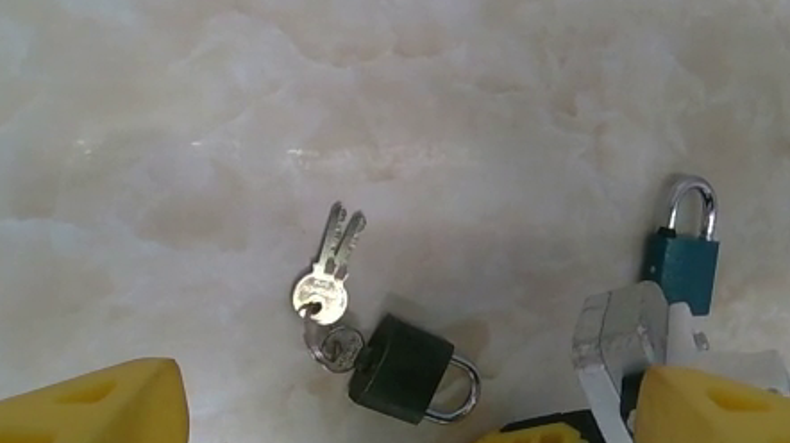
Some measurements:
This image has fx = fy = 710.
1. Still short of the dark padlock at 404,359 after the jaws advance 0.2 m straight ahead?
No
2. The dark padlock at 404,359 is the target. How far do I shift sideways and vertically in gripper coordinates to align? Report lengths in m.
Left by 0.002 m, down by 0.102 m
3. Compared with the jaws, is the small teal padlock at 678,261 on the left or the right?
Right
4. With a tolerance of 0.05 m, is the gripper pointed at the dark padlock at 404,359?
No
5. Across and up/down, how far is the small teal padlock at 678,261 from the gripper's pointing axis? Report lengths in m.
Right by 0.117 m, down by 0.110 m
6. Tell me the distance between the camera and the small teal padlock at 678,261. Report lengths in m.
Approximately 0.308 m
